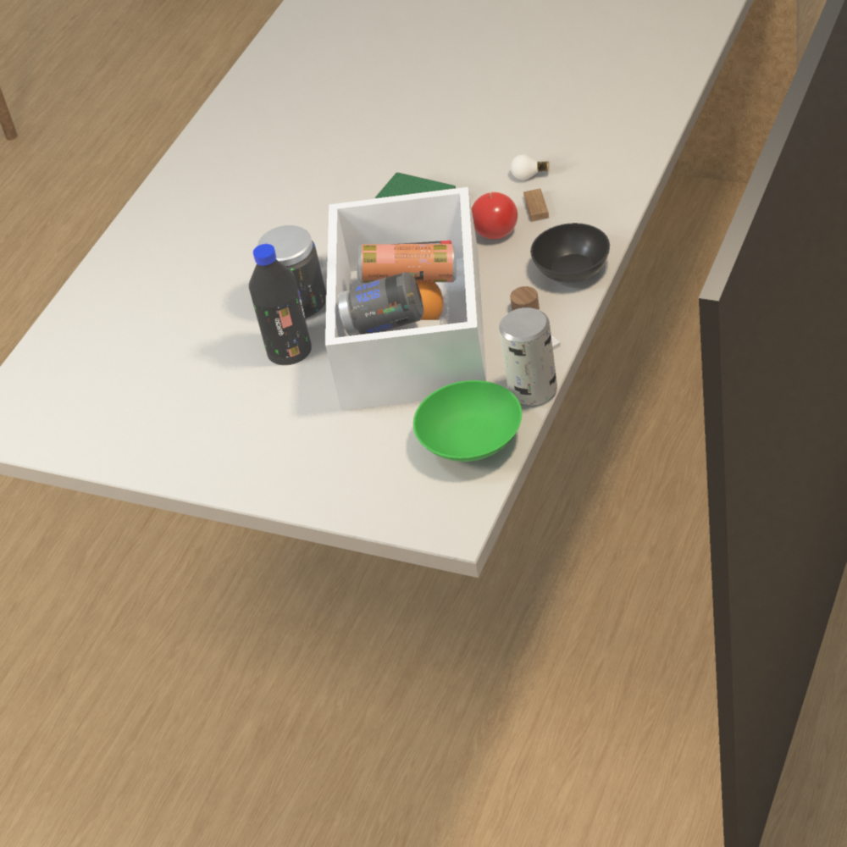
Query: distance camera the spot at 378,322
Give it in meters.
Result: 2.41
Query: Does the bottle at 279,308 lie beyond 3.7 m of the camera?
Result: No
Query: How far into the scene is the can at 528,356, counting from the camera (meters)?
Result: 2.36
Query: I'm wondering how far the can at 528,356 is from the bowl at 467,420. Give it in meters.
Result: 0.13
